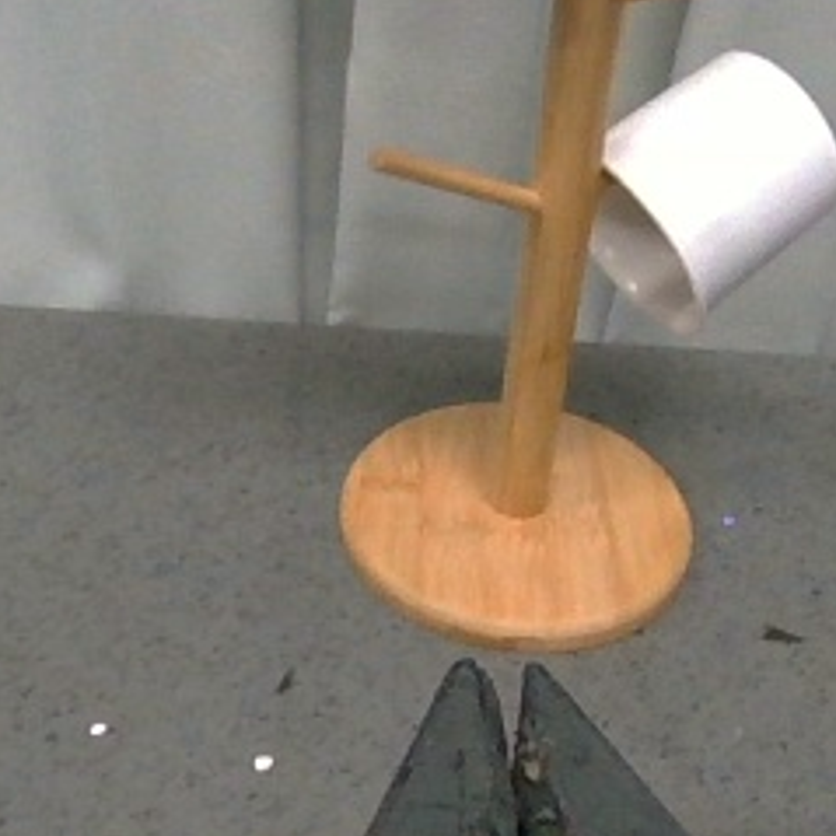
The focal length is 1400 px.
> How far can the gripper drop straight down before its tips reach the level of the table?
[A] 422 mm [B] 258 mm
B
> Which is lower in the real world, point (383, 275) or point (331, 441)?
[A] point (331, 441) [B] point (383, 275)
A
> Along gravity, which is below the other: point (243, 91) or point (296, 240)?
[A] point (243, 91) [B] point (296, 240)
B
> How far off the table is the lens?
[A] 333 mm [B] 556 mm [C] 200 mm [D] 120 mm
A
